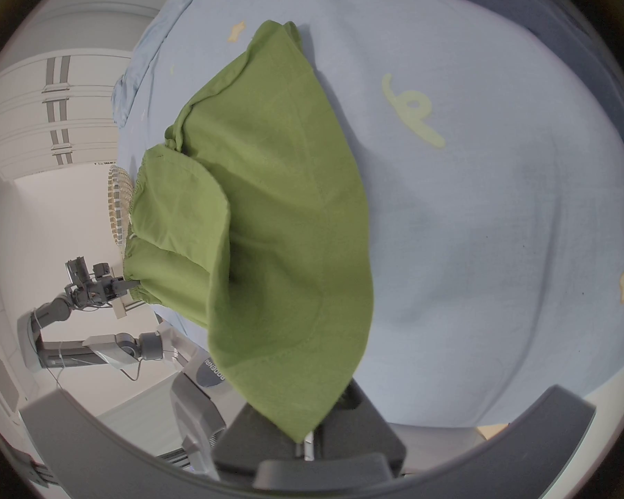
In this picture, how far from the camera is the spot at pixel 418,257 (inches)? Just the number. 3.7
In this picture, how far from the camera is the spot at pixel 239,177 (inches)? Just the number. 4.9
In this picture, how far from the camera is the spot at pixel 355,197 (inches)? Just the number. 3.6
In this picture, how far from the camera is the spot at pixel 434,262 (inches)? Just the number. 3.5
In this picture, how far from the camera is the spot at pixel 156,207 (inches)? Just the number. 7.3
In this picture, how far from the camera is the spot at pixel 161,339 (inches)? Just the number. 14.2
